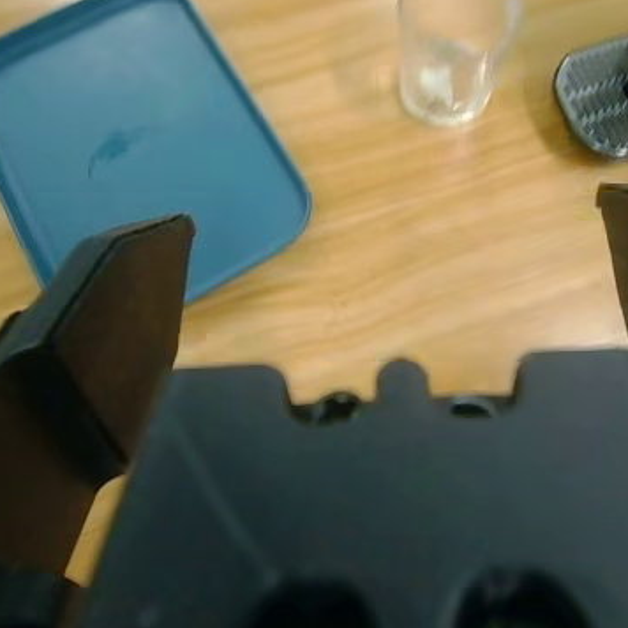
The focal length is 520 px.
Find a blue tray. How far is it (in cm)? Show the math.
Pixel: (112, 115)
Edge pixels: (8, 213), (248, 93)
Apparent size = sqrt((248 - 8)^2 + (213 - 93)^2) = 268 px
True size ≈ 17.2 cm
Distance = focal length * true size / apparent size = 520 * 17.2 / 268 = 33.4 cm
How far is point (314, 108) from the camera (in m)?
0.368
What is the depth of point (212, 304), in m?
0.329
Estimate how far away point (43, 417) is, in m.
0.076
